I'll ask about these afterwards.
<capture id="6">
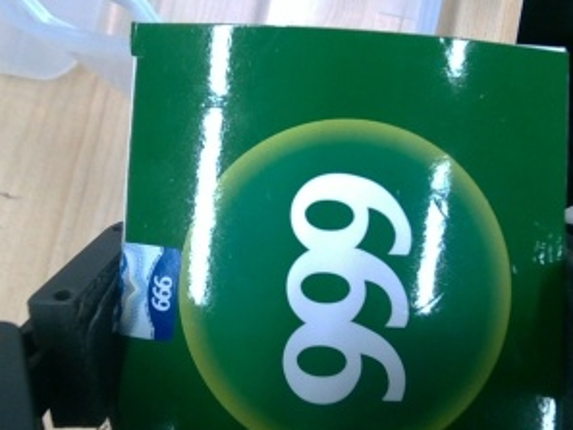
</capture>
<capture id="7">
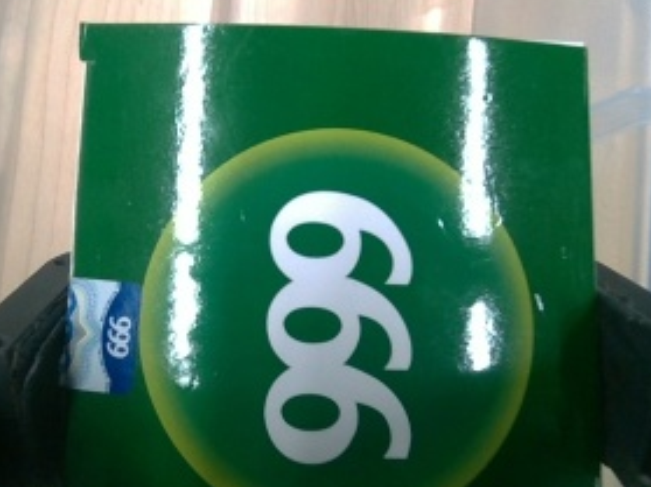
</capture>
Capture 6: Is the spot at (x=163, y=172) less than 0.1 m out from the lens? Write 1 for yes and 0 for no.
1
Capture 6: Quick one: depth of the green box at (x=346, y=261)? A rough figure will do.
Seen from the camera, the green box at (x=346, y=261) lies at a depth of 0.07 m.
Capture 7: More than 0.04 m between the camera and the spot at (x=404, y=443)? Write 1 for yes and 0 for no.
1
